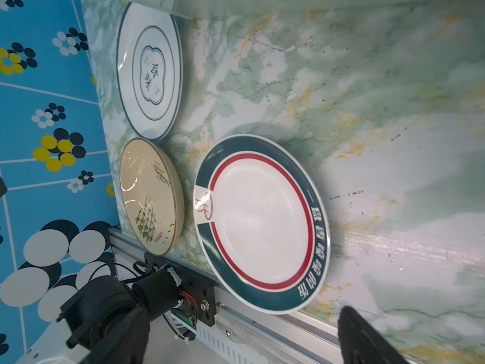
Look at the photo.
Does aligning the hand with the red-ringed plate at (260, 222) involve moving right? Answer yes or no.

Yes.

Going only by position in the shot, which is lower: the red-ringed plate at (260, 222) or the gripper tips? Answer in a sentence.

The gripper tips are lower in the shot.

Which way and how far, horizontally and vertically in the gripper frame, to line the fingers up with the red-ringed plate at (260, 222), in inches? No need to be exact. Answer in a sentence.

The in-plane displacement from the gripper axis to the red-ringed plate at (260, 222) amounts to 1 inch to the right and 2 inches down.

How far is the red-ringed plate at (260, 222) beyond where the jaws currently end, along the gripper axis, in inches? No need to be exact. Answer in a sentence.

The approach depth from the fingertips to the red-ringed plate at (260, 222) is about 6 inches.

